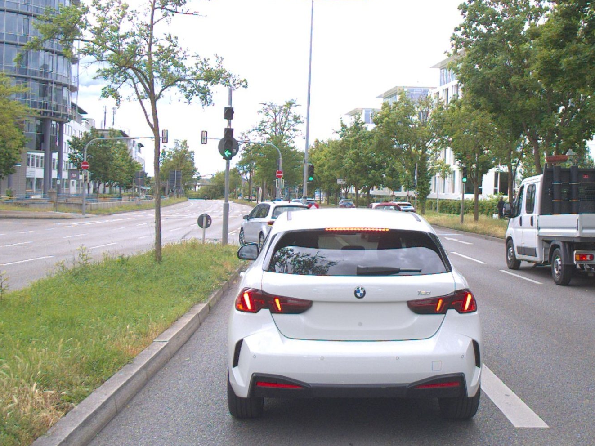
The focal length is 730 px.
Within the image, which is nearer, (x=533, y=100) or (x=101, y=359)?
(x=101, y=359)

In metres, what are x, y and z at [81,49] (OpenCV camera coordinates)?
(-3.61, -2.76, 12.31)

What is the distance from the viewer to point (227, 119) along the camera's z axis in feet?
67.6

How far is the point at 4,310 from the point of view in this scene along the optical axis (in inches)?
342

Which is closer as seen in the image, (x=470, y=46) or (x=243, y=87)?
(x=243, y=87)

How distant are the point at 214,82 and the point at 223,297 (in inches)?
173

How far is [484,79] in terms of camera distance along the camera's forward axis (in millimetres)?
29157

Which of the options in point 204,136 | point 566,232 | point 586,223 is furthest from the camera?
point 204,136

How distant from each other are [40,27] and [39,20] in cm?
59

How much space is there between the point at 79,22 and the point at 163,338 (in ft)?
26.8

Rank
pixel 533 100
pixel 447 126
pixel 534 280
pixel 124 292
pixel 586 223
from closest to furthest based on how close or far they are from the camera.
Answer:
pixel 124 292, pixel 586 223, pixel 534 280, pixel 533 100, pixel 447 126

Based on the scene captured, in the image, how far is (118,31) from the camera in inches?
495

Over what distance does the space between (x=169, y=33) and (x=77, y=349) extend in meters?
8.38

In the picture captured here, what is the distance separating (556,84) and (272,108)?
199 feet

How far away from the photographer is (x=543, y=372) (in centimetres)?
667

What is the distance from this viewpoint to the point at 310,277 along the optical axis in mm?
4697

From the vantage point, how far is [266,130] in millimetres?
78483

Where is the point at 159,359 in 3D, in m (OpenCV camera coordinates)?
(-1.25, 1.18, 6.68)

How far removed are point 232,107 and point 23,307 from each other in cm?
1272

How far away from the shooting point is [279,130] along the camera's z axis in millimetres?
71420

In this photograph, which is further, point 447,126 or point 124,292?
point 447,126

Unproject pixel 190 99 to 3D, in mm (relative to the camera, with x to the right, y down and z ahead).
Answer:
(-1965, -2182, 13487)

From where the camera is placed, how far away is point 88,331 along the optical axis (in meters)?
6.80
